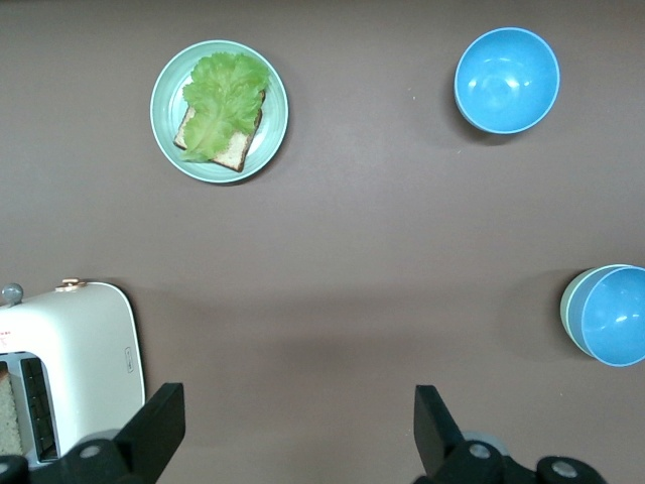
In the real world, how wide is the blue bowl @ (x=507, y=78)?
0.133m

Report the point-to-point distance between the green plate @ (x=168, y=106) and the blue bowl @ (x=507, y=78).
0.488m

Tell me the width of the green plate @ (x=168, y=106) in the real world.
0.200m

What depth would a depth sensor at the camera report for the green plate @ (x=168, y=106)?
0.571m

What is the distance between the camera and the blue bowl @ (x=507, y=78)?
0.546m

